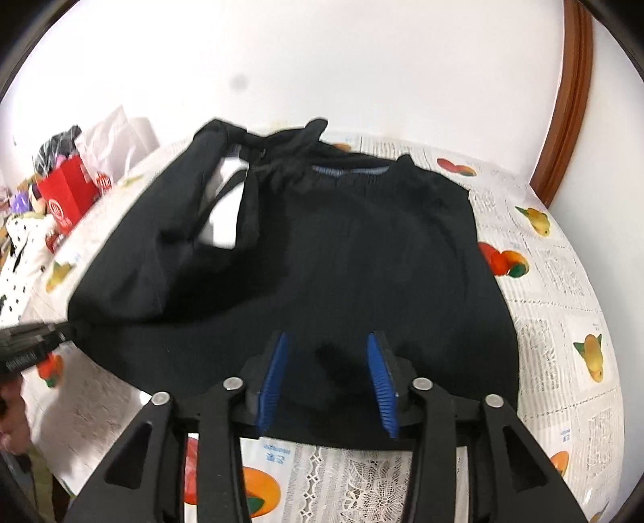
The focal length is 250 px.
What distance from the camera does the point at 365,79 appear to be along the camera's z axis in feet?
1.115

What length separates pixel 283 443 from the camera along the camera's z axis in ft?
0.467

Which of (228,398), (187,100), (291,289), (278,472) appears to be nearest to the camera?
(228,398)

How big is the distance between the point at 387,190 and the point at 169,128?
536 millimetres

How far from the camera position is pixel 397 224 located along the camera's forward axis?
27.2 centimetres

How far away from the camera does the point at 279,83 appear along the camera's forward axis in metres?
0.360

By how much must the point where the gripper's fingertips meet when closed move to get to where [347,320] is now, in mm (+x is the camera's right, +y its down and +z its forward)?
(16, 3, 71)

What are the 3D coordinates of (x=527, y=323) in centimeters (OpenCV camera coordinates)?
(21.8, 5.5, 20.0)

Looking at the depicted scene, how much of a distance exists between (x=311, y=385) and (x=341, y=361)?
3.0 centimetres

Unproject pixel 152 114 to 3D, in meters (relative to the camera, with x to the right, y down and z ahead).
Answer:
(-0.427, -0.388, 0.399)

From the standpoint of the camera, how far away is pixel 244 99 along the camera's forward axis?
1.273 ft

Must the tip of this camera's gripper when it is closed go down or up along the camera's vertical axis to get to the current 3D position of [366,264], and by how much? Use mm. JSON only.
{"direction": "up", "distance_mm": 44}

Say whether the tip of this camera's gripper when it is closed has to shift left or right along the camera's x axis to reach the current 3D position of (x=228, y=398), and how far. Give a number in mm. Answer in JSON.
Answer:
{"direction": "left", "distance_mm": 33}

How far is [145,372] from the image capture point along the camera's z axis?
155mm

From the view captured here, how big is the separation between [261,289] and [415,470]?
0.193 metres

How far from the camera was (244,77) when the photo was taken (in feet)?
1.149

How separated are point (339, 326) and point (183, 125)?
0.568m

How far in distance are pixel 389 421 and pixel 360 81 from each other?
0.481 metres

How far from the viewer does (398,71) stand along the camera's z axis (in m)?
0.315

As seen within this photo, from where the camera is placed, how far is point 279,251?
0.796ft

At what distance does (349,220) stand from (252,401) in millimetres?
230

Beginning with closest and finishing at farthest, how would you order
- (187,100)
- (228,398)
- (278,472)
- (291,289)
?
(228,398) < (278,472) < (291,289) < (187,100)

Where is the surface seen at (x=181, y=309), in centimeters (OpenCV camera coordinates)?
(-13.3, 3.4, 19.7)

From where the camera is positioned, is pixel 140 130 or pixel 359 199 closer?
pixel 359 199

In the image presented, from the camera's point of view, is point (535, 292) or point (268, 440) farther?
point (535, 292)

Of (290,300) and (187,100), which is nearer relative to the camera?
(290,300)

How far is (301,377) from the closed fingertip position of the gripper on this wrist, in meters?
0.063
